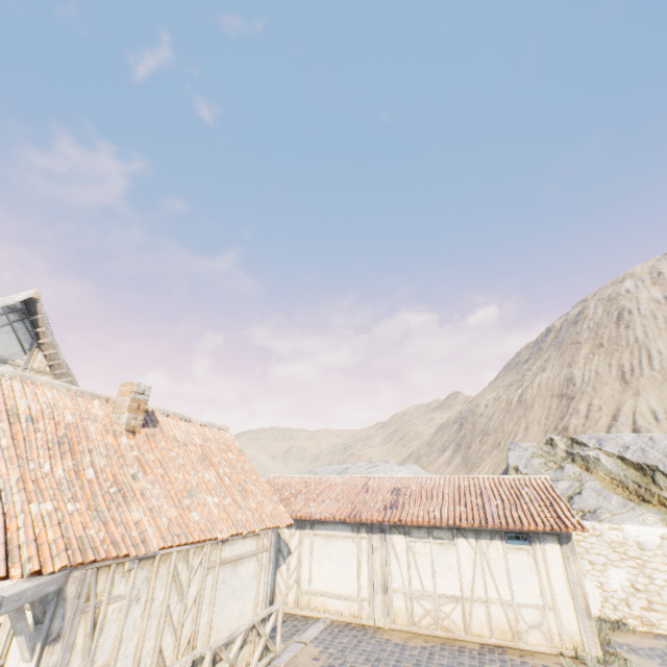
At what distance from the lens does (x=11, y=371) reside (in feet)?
22.0

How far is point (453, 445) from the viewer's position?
59312 millimetres

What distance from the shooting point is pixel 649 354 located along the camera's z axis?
43.3 meters

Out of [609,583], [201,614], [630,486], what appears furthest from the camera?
[630,486]

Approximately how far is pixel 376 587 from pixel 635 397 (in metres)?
43.1

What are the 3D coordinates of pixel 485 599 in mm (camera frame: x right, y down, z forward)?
(4522, 7941, 9945)

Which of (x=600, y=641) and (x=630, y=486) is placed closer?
(x=600, y=641)

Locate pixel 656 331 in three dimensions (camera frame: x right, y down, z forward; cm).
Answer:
(4516, -22, 4669)

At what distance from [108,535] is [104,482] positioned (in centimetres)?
118

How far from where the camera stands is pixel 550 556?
32.3 feet

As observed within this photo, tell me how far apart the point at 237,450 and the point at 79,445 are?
5699mm

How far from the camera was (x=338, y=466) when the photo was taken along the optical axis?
30.0m

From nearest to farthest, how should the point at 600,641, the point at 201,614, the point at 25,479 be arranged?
the point at 25,479
the point at 201,614
the point at 600,641

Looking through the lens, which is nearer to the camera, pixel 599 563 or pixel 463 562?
pixel 463 562

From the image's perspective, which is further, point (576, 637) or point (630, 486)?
point (630, 486)

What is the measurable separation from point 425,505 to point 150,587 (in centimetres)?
869

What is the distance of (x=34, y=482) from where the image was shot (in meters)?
5.27

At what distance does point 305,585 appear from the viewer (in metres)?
11.8

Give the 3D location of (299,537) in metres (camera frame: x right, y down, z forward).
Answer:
(-1.27, 7.63, 12.49)

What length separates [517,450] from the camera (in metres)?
22.3

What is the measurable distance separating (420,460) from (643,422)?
39022 mm

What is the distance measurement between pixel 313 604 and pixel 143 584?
8068 mm

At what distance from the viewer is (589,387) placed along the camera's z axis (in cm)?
4512
